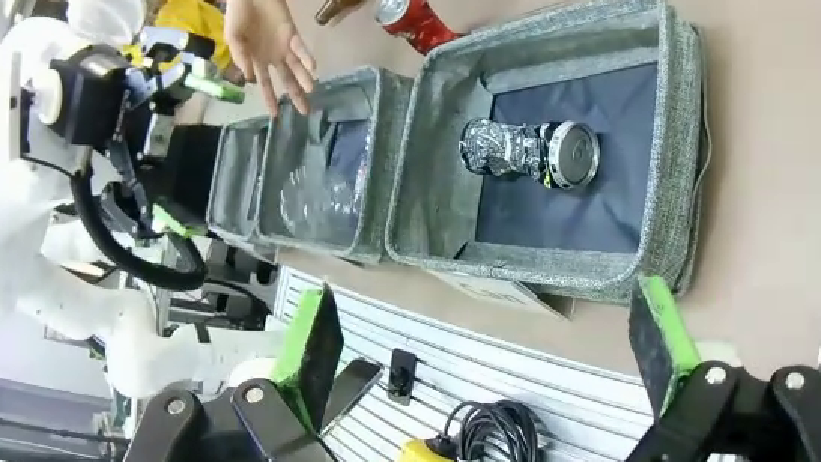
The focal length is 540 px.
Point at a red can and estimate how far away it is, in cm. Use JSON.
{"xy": [403, 12], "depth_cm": 56.1}
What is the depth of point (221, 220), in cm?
101.9
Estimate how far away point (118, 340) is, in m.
0.795
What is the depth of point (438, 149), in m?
0.576
